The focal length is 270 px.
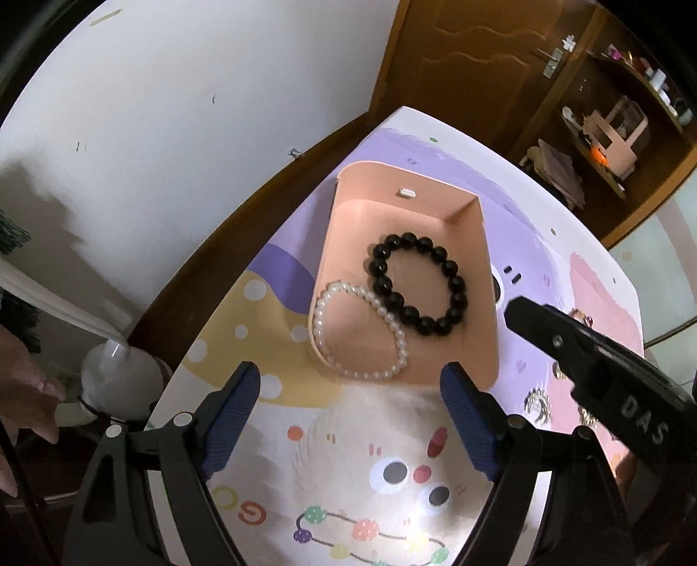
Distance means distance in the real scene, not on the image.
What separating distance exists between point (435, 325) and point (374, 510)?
140 millimetres

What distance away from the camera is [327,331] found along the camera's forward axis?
0.591ft

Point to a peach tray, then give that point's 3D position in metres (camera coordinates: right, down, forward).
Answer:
(475, 243), at (0.103, -0.042, 0.195)

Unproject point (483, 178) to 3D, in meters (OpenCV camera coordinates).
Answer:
(0.185, -0.159, 0.305)

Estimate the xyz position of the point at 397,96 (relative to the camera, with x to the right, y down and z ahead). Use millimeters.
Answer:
(302, -1164, 1234)

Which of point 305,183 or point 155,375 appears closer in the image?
point 155,375

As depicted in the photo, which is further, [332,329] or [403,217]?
[403,217]

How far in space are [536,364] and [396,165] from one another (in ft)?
0.844

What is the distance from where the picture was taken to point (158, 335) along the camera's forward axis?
74.2 centimetres

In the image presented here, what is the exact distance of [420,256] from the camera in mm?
219

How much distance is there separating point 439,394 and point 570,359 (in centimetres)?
11.5

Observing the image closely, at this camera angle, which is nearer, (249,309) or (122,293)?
(249,309)

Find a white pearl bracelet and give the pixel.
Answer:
[322, 308]

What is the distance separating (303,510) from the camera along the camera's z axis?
0.131 metres

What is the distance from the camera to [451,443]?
165 mm

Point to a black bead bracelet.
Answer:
[458,287]

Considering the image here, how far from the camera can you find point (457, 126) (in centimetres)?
120.9

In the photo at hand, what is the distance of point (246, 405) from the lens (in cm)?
9.3

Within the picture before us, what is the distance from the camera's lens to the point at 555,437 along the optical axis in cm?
5.8

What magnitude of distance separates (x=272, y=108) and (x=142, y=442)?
0.976 m
